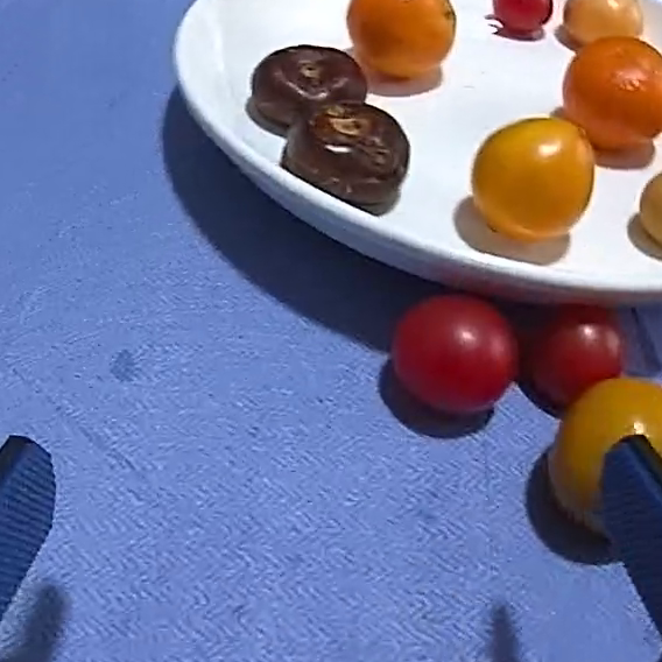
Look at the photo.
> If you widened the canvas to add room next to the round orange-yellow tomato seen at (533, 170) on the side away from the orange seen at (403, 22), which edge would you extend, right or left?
right
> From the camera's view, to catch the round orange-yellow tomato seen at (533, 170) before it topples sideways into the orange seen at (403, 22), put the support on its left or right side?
left
